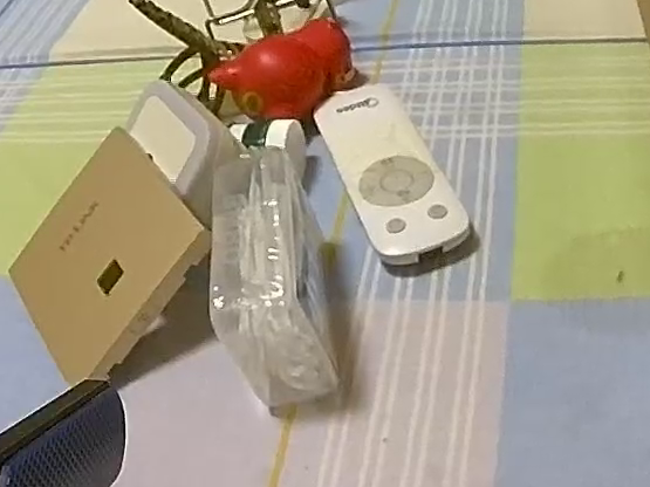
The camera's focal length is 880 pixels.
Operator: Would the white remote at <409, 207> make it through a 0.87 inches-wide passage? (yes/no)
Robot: No.
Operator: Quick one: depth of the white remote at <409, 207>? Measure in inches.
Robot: 14.4
